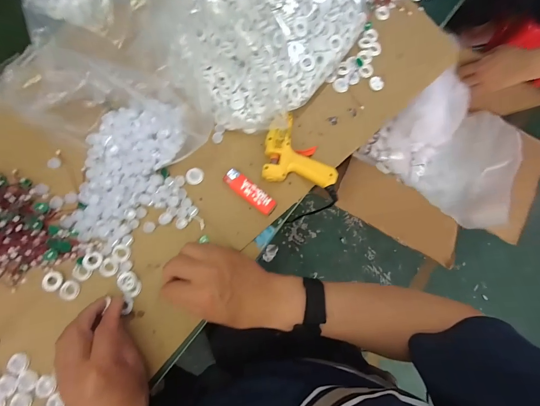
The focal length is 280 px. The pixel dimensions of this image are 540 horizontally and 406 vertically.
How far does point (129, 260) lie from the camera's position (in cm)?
36.9

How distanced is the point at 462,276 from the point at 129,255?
129.8 cm

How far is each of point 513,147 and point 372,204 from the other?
0.47 m

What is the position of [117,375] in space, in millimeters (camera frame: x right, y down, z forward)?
(-159, 179, 281)

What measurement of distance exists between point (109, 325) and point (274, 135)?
31.9cm

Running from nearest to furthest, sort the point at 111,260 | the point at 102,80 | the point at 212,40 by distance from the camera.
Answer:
1. the point at 102,80
2. the point at 111,260
3. the point at 212,40

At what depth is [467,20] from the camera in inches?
39.36

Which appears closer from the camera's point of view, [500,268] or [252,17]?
[252,17]

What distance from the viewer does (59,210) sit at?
36.9 centimetres

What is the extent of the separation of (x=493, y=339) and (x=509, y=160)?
2.369 feet

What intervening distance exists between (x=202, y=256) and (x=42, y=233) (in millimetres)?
217

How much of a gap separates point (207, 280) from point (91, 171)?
225 mm

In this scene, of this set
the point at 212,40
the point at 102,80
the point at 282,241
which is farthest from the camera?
the point at 282,241

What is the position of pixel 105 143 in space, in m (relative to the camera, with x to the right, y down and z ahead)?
(-0.226, -0.081, 0.378)

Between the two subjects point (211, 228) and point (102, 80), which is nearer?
point (102, 80)

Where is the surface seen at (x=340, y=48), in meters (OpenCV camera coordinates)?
(0.102, -0.226, 0.426)

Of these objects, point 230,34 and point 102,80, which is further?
point 230,34

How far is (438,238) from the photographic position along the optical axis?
71.7 cm

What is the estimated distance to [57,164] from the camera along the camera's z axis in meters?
0.37

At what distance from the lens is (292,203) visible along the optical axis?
418 mm

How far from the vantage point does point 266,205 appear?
0.40 metres

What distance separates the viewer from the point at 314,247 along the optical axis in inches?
45.06

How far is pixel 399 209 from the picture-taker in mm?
715
